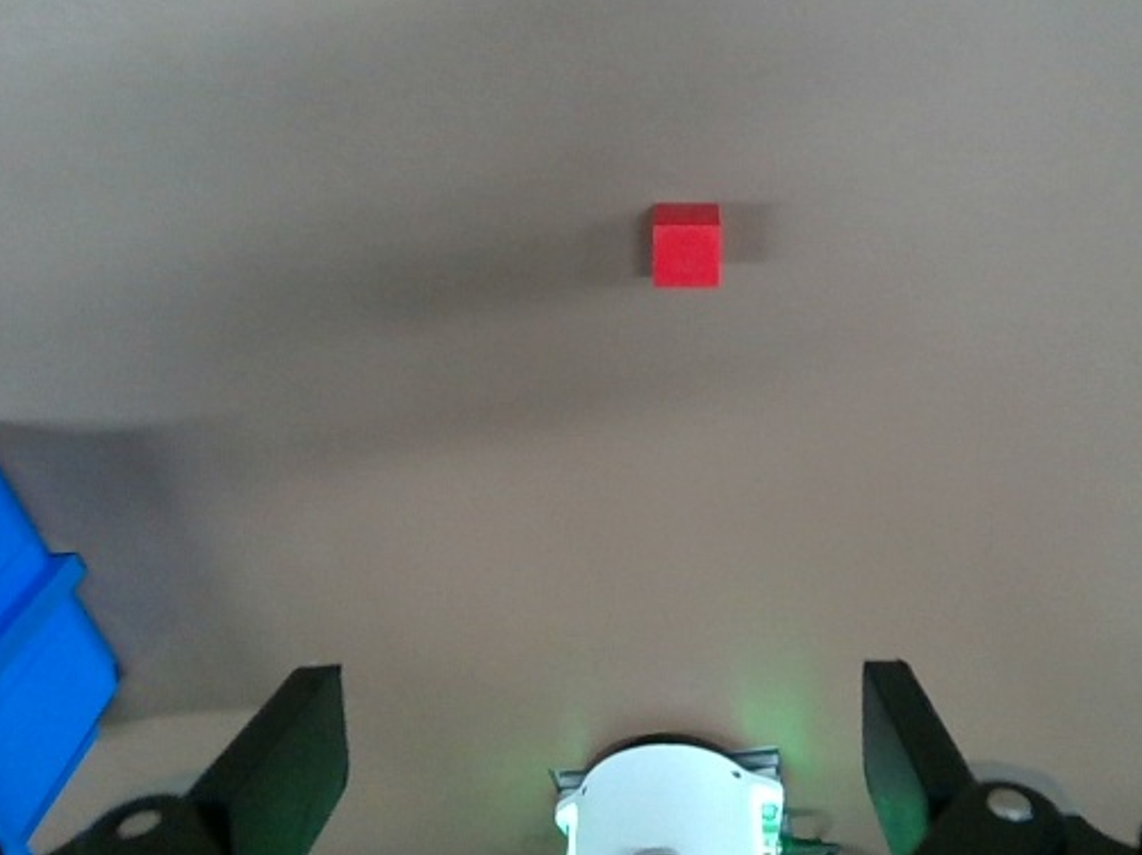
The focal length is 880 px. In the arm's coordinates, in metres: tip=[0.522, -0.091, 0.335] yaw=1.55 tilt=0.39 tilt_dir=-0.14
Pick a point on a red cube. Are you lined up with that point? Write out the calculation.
Red cube: pixel (685, 246)
Spot straight below the gripper: (664, 152)
Gap right in the picture ≈ 0.012 m
Gap up in the picture ≈ -0.042 m
Picture right, in the arm's axes = (cos(yaw), sin(yaw)) = (cos(1.55), sin(1.55)) = (0.021, 1.000)
Picture up, in the arm's axes = (-sin(yaw), cos(yaw)) = (-1.000, 0.021)
Move = gap right × picture right + gap up × picture up = 0.012 × (0.021, 1.000) + (-0.042) × (-1.000, 0.021) = (0.042, 0.011) m
Goal = tip + move = (0.522, -0.091) + (0.042, 0.011) = (0.564, -0.080) m
Length of the move = √(0.042² + 0.011²) = 0.043 m
Lined up (within 0.02 m)? 0.043 ≥ 0.02, so no
